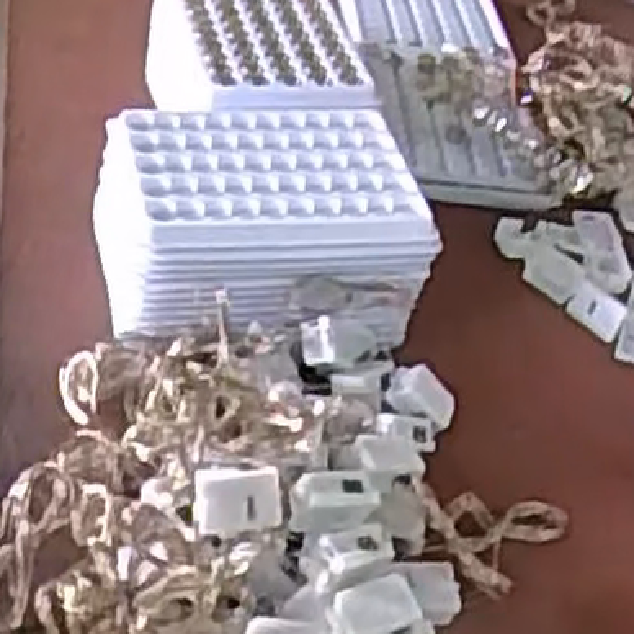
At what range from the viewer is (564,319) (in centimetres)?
58.5

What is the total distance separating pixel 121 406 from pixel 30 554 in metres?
0.080

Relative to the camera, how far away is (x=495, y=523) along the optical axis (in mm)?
479

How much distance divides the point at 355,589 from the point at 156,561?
6.7 centimetres

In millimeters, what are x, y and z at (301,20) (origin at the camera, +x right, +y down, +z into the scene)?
(-8, -156, 640)

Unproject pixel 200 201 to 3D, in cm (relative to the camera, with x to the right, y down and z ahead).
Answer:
(-4.8, -4.8, 50.4)

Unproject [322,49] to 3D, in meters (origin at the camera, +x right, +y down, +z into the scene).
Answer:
(0.003, -0.136, 0.621)

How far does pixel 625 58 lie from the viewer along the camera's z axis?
0.746 meters

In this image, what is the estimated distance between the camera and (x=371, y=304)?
52.8cm

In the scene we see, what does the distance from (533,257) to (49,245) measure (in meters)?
0.236

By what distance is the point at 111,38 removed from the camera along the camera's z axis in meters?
0.706

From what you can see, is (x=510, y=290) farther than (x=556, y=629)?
Yes

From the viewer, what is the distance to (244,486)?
40.2 centimetres

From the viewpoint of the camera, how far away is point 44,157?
24.29 inches

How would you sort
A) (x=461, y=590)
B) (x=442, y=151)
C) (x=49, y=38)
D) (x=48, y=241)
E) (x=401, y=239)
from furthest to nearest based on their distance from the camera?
1. (x=49, y=38)
2. (x=442, y=151)
3. (x=48, y=241)
4. (x=401, y=239)
5. (x=461, y=590)

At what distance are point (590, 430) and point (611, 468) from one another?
0.020 meters

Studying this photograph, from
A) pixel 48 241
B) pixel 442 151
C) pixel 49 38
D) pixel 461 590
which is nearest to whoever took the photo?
pixel 461 590

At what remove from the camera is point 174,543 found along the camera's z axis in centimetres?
41.2

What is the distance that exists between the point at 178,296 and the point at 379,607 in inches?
6.27

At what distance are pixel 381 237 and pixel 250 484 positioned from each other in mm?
143

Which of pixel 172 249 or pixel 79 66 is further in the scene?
pixel 79 66

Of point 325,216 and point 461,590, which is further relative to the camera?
point 325,216

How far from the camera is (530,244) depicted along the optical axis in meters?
0.619
